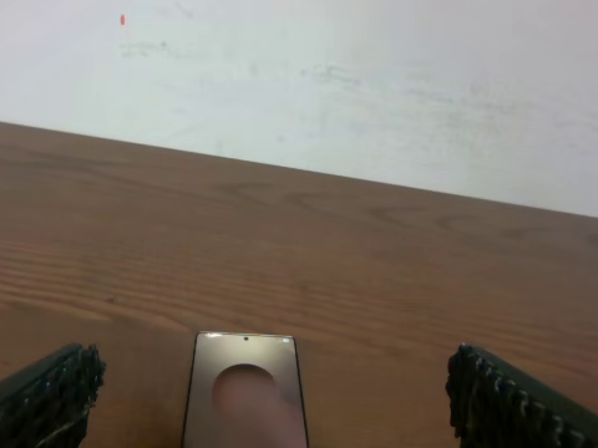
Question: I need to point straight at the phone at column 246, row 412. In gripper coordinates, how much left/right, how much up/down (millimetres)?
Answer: left 19 millimetres and down 154 millimetres

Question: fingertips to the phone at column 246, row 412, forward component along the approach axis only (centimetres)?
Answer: 11.2 centimetres

